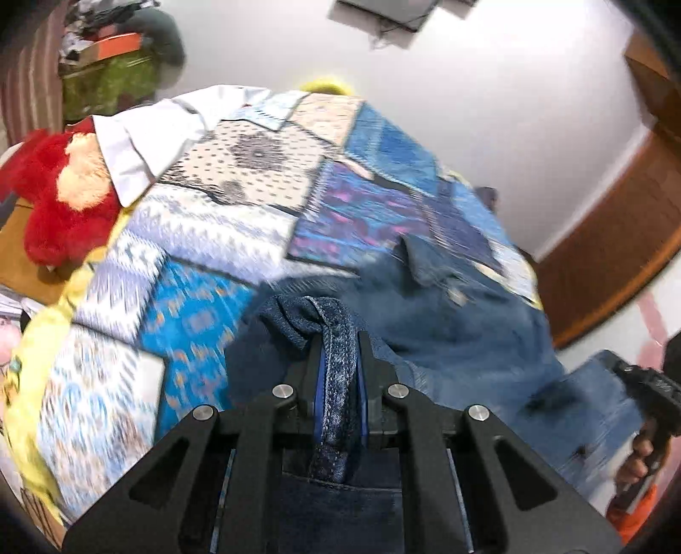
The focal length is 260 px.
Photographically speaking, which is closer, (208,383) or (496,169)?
(208,383)

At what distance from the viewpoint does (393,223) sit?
39.6 cm

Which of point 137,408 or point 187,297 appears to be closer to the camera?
point 137,408

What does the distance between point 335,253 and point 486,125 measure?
1438 mm

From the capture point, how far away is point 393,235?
0.368m

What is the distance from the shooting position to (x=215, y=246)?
287mm

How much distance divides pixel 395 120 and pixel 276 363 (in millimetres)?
1449

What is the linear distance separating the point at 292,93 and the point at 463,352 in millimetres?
647

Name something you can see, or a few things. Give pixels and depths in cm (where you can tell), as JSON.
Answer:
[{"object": "blue denim jacket", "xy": [459, 337], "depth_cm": 27.3}, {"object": "white shirt", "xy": [144, 136], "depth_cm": 31.4}, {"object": "red plush toy", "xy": [55, 204]}, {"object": "patchwork bedspread", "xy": [237, 222], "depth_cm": 31.4}]

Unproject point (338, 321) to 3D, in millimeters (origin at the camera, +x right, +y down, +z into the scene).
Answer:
(-1, 18, 102)

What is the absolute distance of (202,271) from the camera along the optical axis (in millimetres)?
268

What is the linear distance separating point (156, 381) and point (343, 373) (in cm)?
19.4

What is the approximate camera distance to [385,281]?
11.50 inches

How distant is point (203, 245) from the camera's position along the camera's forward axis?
0.917 ft

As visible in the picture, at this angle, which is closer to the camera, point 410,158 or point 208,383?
point 208,383

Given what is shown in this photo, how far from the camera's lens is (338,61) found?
975mm

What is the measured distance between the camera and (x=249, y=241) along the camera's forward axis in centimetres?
31.2

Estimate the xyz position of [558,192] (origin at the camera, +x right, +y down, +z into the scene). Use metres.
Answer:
(1.648, -0.619, 1.395)
